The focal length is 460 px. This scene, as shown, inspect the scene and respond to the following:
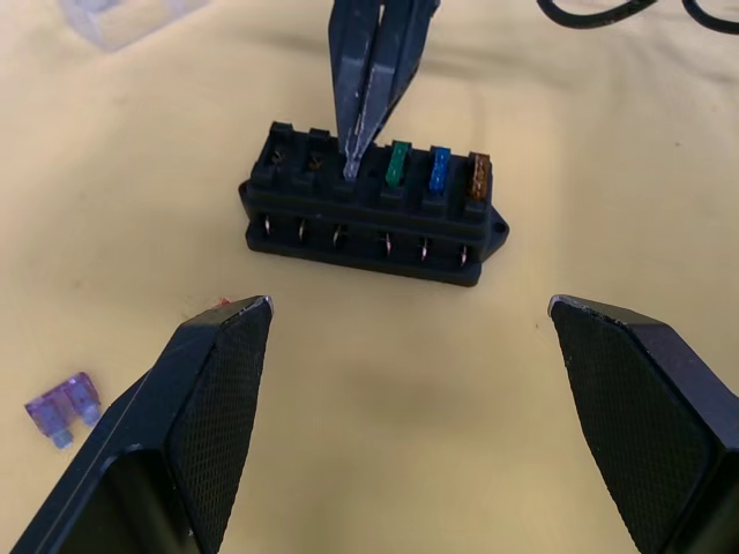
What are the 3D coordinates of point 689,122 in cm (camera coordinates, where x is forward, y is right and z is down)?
(24.1, 17.3, -8.3)

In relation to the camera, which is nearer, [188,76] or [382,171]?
[382,171]

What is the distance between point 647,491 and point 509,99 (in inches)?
8.78

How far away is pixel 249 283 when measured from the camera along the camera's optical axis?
0.184 m

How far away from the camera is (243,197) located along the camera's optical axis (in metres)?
0.179

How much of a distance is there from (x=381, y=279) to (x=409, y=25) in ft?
0.304

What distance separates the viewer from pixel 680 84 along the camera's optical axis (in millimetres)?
258

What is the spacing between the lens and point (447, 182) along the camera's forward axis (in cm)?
17.0

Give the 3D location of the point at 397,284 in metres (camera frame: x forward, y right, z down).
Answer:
(0.185, 0.012, 0.003)

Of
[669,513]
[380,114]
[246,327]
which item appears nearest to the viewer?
[669,513]

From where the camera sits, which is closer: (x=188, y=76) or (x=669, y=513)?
(x=669, y=513)

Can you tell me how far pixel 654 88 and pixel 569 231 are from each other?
5.14 inches

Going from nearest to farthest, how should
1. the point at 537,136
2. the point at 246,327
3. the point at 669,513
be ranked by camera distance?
the point at 669,513 → the point at 246,327 → the point at 537,136

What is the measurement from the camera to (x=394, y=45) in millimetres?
152

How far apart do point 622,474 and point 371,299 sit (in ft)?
0.382

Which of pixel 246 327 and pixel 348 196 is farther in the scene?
pixel 348 196

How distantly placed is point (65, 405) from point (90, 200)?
0.317 ft

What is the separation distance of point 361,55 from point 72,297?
5.67 inches

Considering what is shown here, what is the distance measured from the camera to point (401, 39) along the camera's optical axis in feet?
0.500

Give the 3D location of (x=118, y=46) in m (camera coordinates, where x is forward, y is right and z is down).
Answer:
(0.269, -0.150, -0.138)

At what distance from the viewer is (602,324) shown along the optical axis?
0.081 meters

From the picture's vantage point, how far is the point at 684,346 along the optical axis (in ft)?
0.229

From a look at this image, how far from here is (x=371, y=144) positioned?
178 mm
